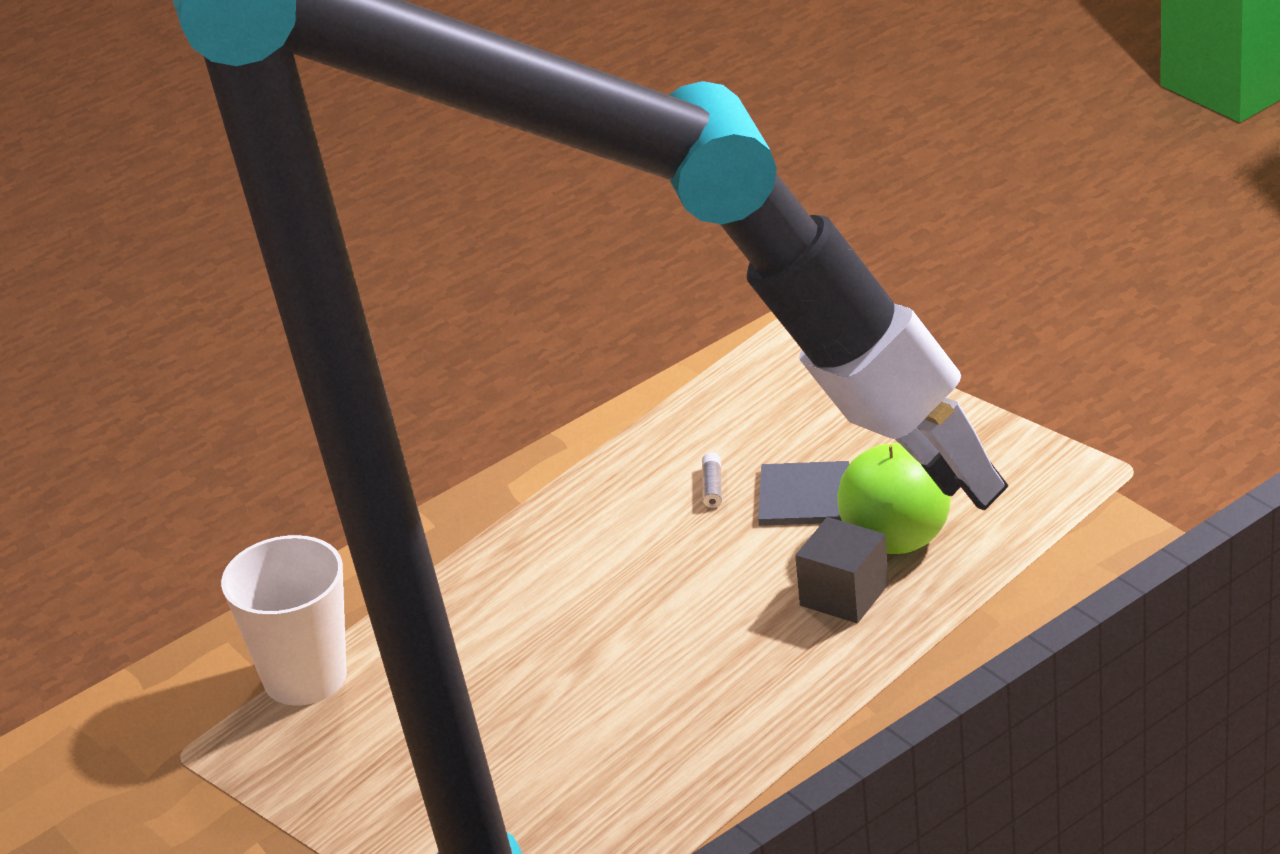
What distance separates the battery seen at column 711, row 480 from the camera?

2.23 m

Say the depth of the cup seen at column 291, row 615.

2.03 m

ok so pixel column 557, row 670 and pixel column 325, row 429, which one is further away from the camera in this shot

Pixel column 557, row 670

